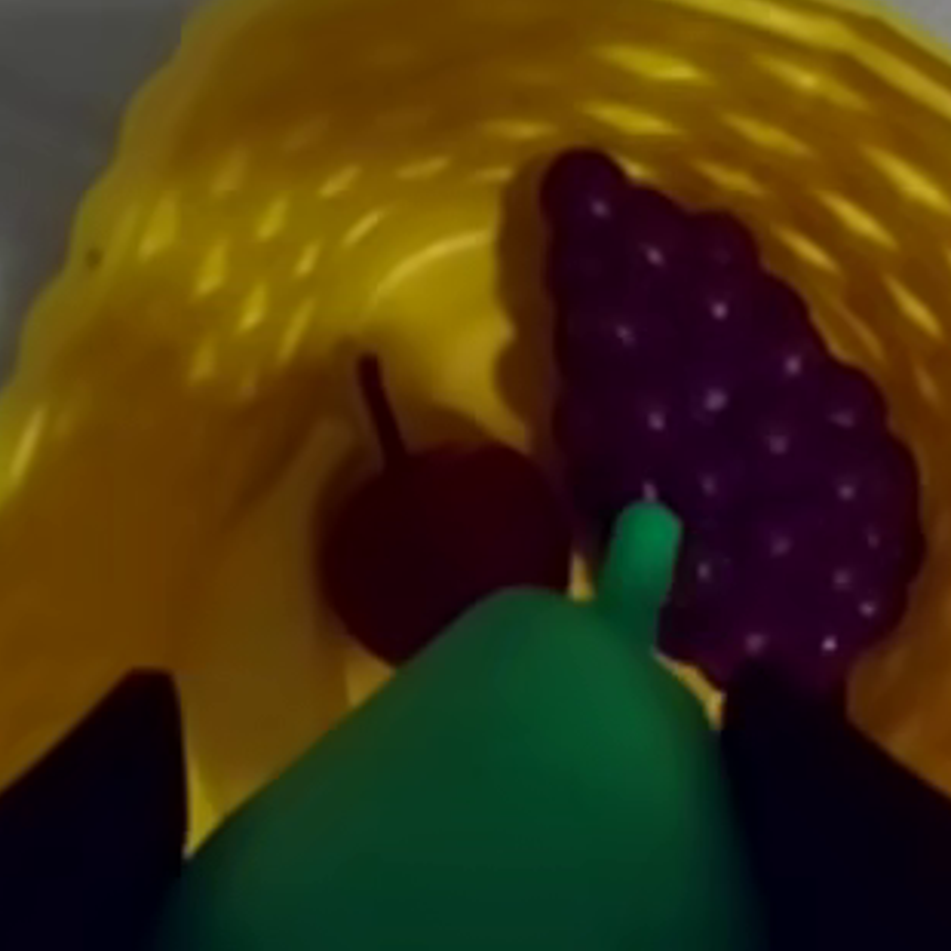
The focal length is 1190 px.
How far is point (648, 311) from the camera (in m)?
0.241
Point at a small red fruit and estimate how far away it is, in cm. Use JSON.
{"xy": [443, 550], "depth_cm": 24.0}
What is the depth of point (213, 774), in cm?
25.2
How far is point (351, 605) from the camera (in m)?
0.245
